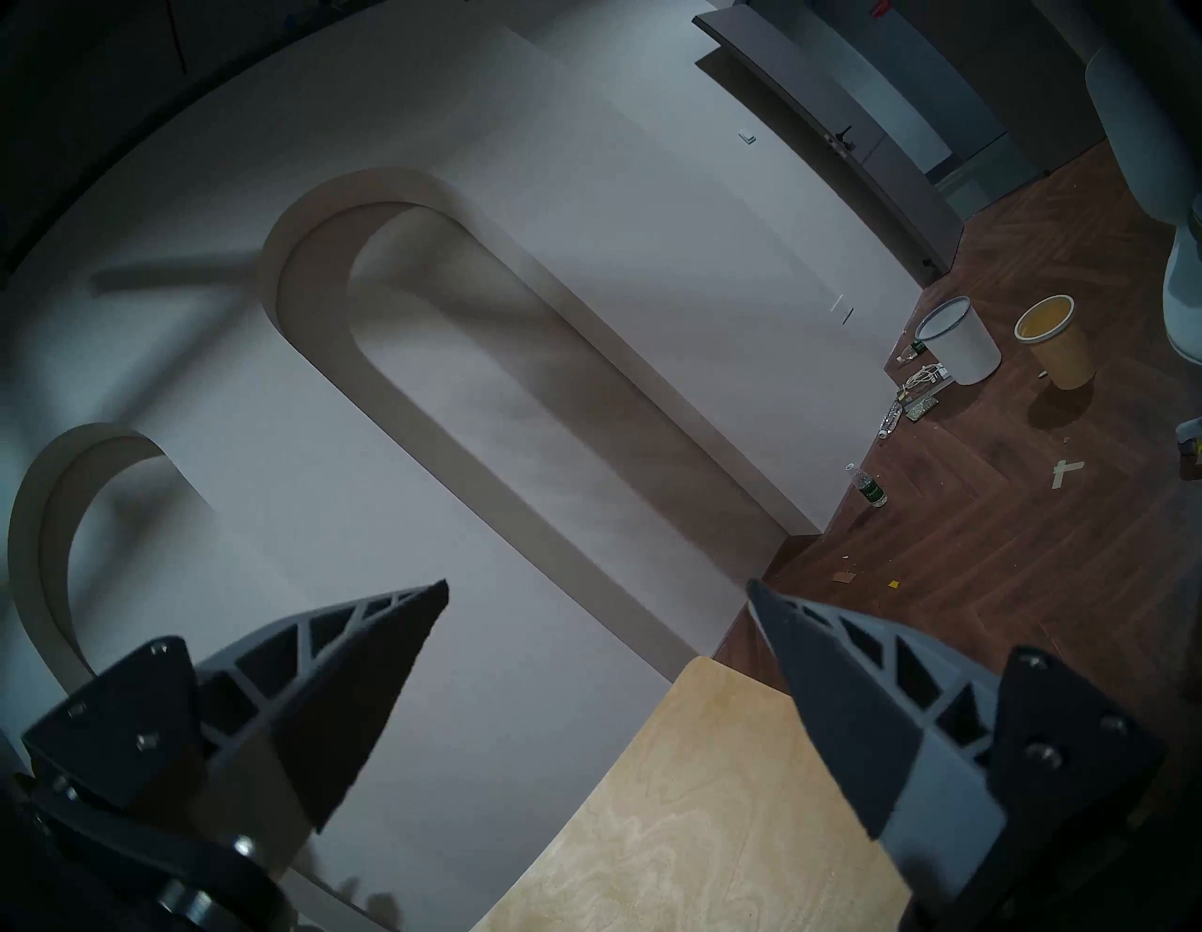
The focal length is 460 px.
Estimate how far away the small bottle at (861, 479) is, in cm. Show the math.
Actual size ≈ 18.5 cm
Edge pixels: (848, 464), (883, 504)
Apparent size = √((883 - 848)² + (504 - 464)²) = 53 px
Distance from the camera = focal length · actual size / apparent size = 460 · 18.5 / 53 = 160.6 cm
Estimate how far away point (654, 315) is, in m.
1.658
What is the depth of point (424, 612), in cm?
9.9
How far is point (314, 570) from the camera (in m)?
1.200
